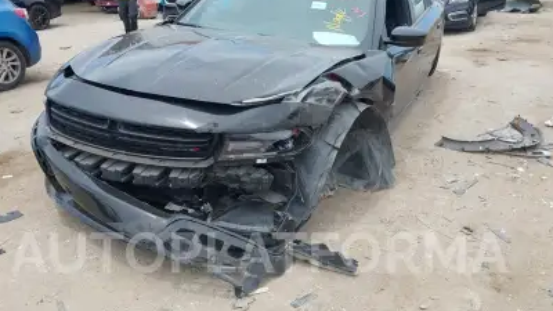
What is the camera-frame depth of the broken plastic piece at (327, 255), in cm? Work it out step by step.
Opposite edges: (288, 244), (357, 270)
Real size across the line of sight ≈ 40.3 cm
Size in the image = √((357 − 288)² + (270 − 244)²) = 74 px
Focal length ≈ 530 px
Depth = focal length × real size ÷ size in the image = 530 × 40.3 ÷ 74 = 288.6 cm
